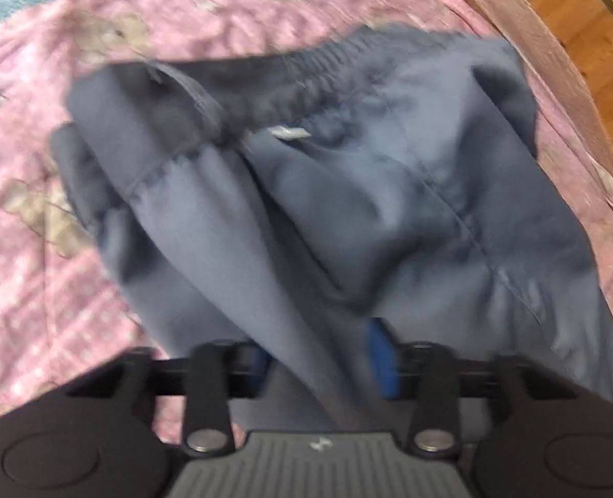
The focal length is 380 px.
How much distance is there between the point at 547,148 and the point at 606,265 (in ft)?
0.624

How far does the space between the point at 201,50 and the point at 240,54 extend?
30 millimetres

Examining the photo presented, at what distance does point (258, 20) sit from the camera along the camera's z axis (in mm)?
277

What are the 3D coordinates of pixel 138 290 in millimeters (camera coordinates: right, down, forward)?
(-76, 19, 160)

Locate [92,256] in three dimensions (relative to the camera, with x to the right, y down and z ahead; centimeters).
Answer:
(-10.3, 0.5, 16.2)

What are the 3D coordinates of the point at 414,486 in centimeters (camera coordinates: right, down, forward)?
(1.6, 3.6, 4.8)

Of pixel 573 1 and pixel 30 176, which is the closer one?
pixel 30 176

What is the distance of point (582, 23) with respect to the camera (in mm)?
372

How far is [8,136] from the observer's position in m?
0.155

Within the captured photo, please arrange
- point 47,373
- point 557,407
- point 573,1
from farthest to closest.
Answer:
1. point 573,1
2. point 47,373
3. point 557,407

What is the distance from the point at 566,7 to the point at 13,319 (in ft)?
2.229

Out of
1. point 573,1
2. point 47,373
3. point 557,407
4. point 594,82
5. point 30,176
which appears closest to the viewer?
point 557,407

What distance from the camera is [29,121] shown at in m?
0.163

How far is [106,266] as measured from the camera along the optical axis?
15.9 centimetres

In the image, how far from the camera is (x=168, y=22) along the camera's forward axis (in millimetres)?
234

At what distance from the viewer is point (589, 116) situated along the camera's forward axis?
0.439 metres

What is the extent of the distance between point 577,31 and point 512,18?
0.128 metres

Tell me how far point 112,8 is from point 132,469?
0.968 ft

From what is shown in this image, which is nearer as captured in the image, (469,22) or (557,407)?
(557,407)

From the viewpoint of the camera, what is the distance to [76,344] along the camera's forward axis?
146 millimetres

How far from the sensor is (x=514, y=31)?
0.399 meters

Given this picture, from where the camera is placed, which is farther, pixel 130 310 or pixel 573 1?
pixel 573 1
